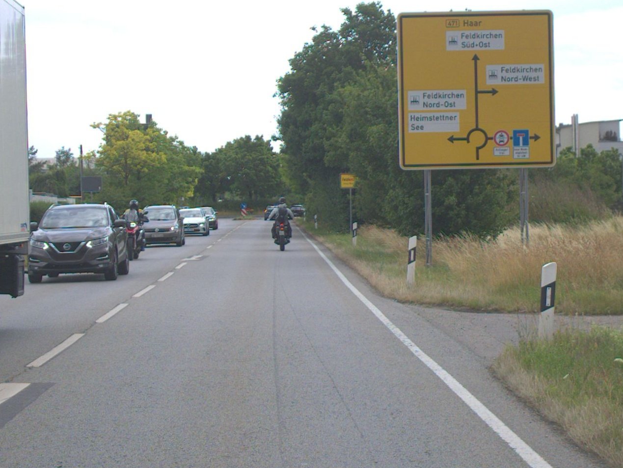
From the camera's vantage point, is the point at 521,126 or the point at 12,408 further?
the point at 521,126

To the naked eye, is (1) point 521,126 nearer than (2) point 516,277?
No

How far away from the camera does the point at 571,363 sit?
1371 centimetres

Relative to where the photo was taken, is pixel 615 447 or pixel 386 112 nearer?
pixel 615 447

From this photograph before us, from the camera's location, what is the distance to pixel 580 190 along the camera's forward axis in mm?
75532

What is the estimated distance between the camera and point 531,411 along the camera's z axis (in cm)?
1236

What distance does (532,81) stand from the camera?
37.8m

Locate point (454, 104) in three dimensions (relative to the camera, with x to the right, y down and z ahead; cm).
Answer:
(321, -288, 3776)

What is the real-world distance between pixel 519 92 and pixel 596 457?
1111 inches

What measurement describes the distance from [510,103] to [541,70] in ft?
3.33

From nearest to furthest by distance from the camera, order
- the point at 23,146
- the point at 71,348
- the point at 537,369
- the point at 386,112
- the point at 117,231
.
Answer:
the point at 537,369, the point at 71,348, the point at 23,146, the point at 117,231, the point at 386,112

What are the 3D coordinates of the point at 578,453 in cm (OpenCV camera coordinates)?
(163, 133, 1033)

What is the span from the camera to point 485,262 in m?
31.1

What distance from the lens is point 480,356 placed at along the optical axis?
16894 mm

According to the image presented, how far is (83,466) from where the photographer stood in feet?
31.7

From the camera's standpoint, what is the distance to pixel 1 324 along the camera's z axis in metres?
18.5

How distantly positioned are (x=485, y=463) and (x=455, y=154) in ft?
92.6

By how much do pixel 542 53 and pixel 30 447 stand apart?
28715mm

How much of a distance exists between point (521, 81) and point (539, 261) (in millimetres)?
11469

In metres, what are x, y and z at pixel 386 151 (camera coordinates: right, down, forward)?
(2.14, -2.36, 48.24)

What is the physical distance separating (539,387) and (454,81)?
24.9m

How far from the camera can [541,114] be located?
37.8 metres

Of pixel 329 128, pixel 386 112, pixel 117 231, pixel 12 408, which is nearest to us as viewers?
pixel 12 408
